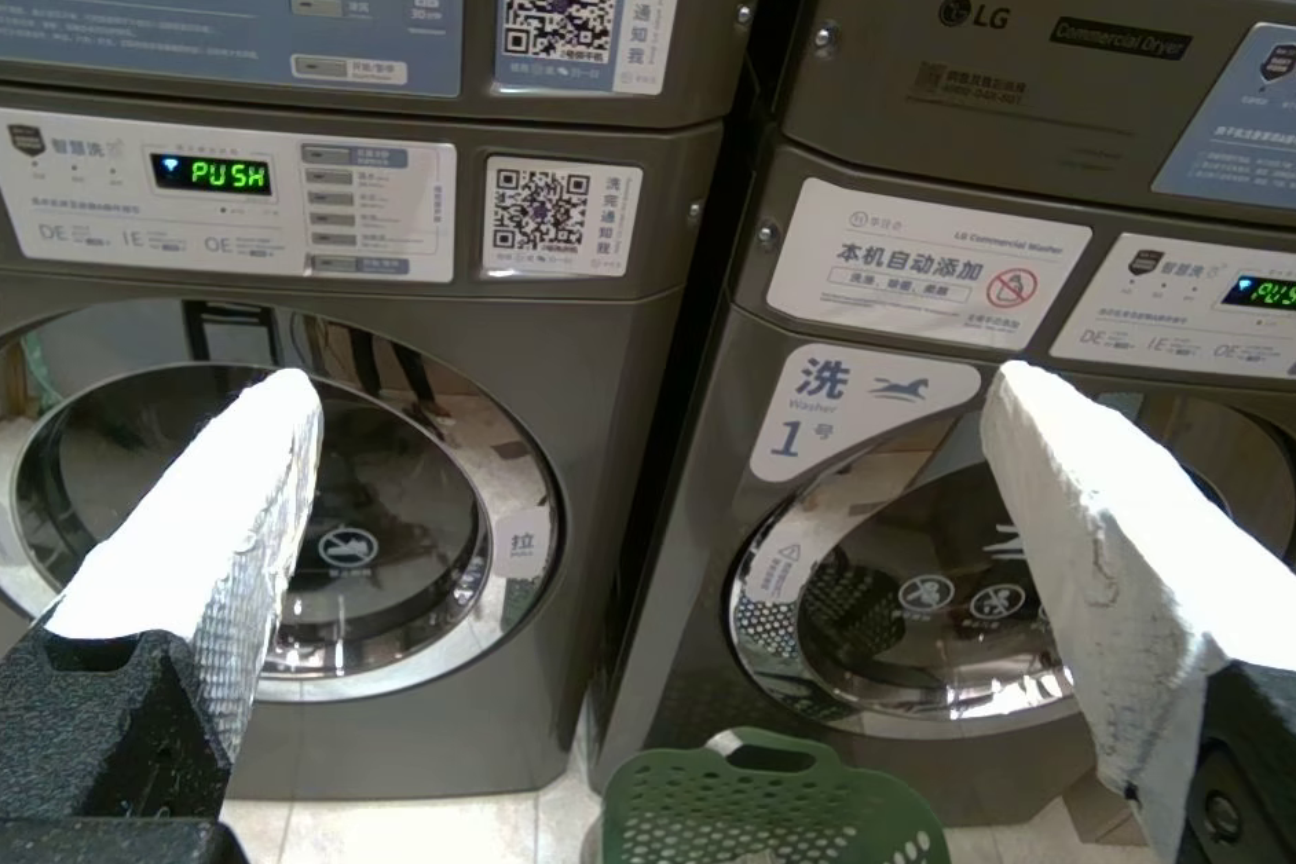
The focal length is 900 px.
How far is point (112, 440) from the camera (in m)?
0.745
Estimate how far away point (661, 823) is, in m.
1.101
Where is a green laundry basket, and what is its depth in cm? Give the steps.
Location: (696, 811)
Endpoints: (603, 813), (933, 815)
Size in the image = sqrt((933 - 603)^2 + (815 - 813)^2) = 330 px
Real size ≈ 37.8 cm
Depth = focal length * real size / size in the image = 900 * 37.8 / 330 = 103.1 cm
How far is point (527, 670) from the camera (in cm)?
103.5
